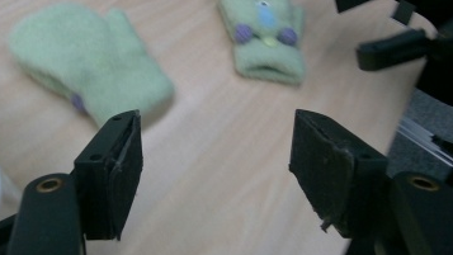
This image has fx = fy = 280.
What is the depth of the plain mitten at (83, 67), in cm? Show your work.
True size ≈ 7.7 cm
Opposite edges: (51, 90), (135, 33)
Size in pixels = √((135 - 51)² + (90 - 33)²) = 102 px
Distance = focal length · true size / size in pixels = 280 · 7.7 / 102 = 21.1 cm
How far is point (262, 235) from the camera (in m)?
0.17
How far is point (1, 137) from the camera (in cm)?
17.2
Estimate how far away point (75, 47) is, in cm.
19.9
